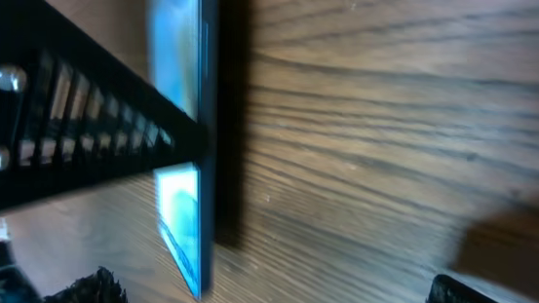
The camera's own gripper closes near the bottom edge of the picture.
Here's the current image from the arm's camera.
How far does the arm still need to advance before the fingertips are even with the phone?
a: 5 inches
b: 3 inches
=> b
Checking alignment with the phone: does the arm go left or right?
a: left
b: right
=> a
From the hand camera, give the phone's vertical offset from the gripper centerline.
a: 3 inches down
b: 3 inches up
=> b
